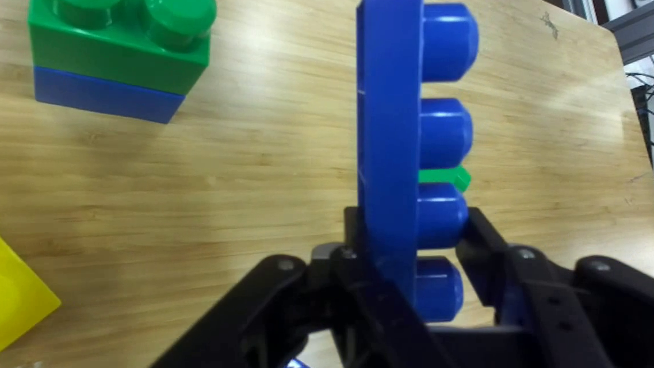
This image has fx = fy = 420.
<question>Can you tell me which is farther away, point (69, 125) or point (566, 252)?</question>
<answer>Point (566, 252) lies farther out.</answer>
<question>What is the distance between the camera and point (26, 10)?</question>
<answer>About 21.3 cm.</answer>
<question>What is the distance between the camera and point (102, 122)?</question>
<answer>Depth: 22.0 cm.</answer>
